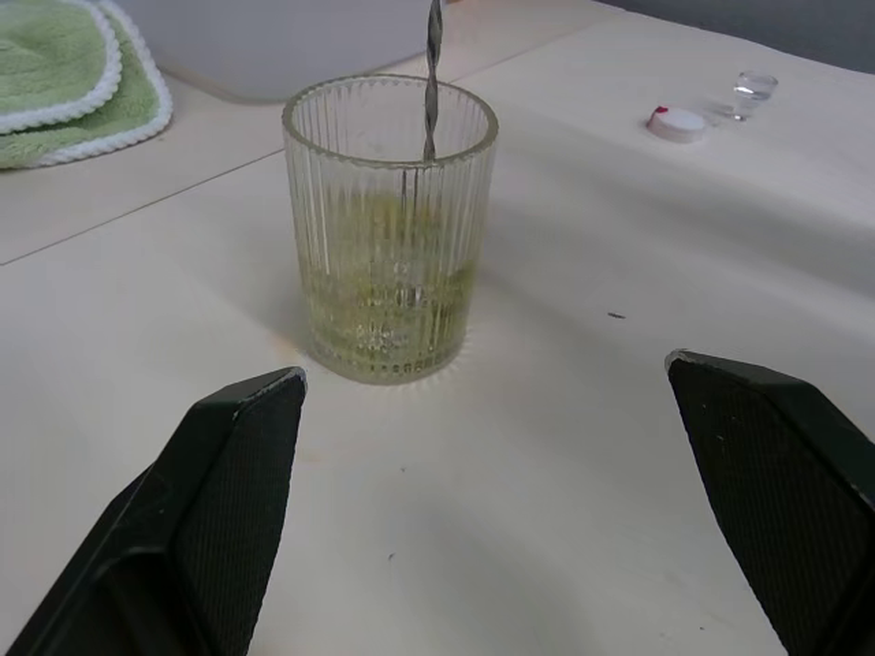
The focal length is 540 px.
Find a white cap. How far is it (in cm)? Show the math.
Position in the image: (673, 123)
Opposite edges: (651, 118), (704, 132)
Size in pixels = sqrt((704 - 651)^2 + (132 - 118)^2) = 55 px
Actual size: about 3.9 cm
Depth = focal length * actual size / size in pixels = 540 * 3.9 / 55 = 38.3 cm
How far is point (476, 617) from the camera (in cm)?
14.8
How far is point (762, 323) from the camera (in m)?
0.250
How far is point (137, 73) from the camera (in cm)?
35.0
